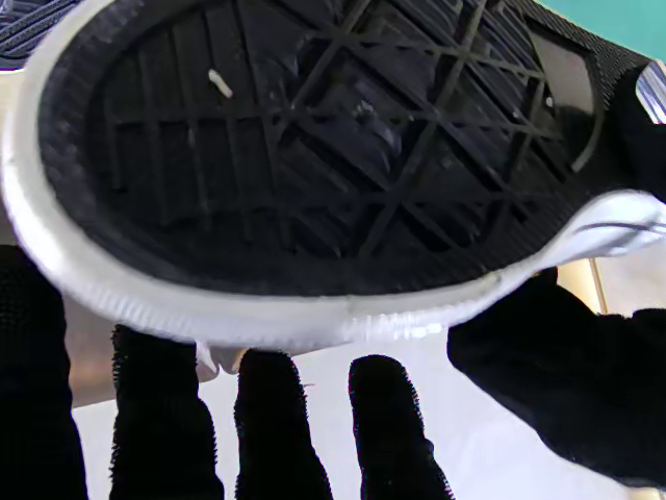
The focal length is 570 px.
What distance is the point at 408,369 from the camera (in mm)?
657

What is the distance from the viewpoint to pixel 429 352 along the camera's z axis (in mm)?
682

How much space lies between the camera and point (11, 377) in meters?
0.080

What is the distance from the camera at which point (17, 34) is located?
0.206 meters

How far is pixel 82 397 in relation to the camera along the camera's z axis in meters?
0.450

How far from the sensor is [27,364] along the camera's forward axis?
3.20 inches
